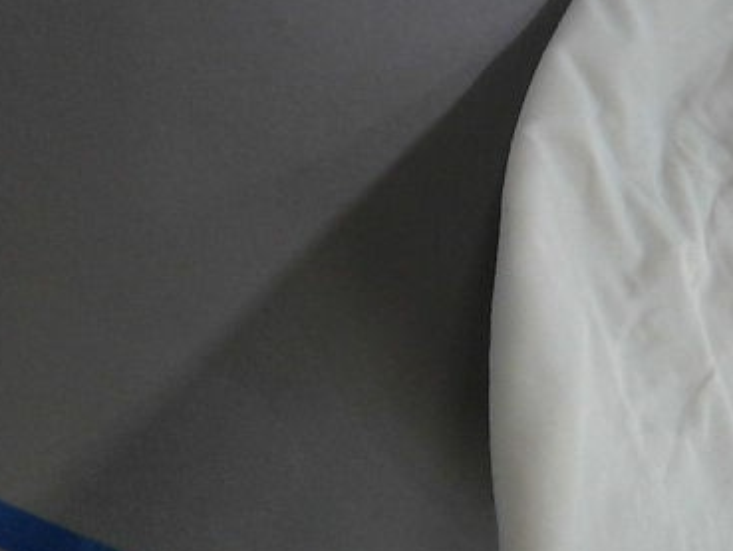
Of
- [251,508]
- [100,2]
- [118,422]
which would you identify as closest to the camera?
[100,2]

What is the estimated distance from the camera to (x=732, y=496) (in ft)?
0.98

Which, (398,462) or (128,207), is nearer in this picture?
(128,207)

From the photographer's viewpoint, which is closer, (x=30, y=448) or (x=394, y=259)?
(x=30, y=448)

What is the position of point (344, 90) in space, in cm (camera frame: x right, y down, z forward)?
(-0.5, -4.5, 23.0)

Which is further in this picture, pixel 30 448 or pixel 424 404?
pixel 424 404

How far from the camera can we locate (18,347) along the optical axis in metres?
0.21

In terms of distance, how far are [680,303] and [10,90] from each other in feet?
0.61

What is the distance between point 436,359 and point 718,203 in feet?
0.33

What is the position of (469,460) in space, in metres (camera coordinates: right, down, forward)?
(0.031, 0.055, 0.273)

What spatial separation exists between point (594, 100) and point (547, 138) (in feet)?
0.06

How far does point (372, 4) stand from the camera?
0.749 feet

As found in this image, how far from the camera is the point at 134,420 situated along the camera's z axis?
0.23 m

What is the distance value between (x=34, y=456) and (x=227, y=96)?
93 mm

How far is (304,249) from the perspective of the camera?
236 millimetres

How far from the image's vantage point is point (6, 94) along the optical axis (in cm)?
20.1

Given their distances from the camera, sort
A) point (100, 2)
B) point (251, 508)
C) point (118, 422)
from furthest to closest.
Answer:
point (251, 508) → point (118, 422) → point (100, 2)

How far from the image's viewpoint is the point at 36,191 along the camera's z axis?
0.680 feet

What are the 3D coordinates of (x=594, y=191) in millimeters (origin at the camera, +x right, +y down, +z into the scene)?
(63, -23, 252)

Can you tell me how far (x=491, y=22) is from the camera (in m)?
0.24

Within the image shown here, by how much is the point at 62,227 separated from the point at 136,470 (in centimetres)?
6.2

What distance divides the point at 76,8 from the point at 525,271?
119 millimetres

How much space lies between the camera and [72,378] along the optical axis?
0.22 meters
